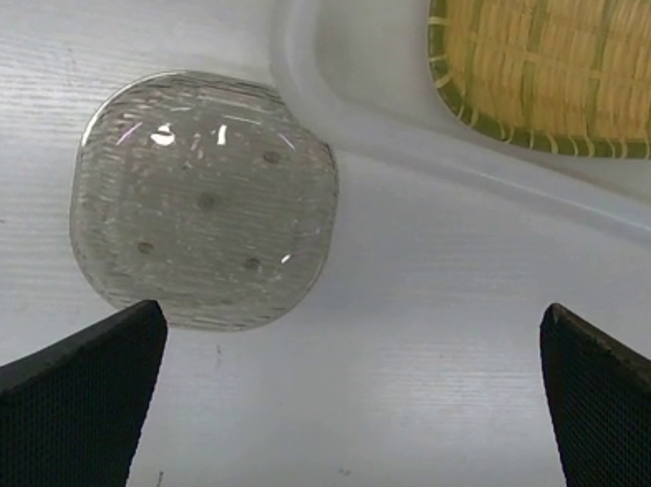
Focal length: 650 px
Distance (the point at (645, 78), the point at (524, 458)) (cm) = 27.9
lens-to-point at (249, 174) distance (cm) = 39.1
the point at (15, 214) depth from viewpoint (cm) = 37.1
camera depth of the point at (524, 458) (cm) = 46.8
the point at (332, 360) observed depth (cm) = 42.4
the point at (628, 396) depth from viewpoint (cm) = 9.1
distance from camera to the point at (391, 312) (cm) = 42.6
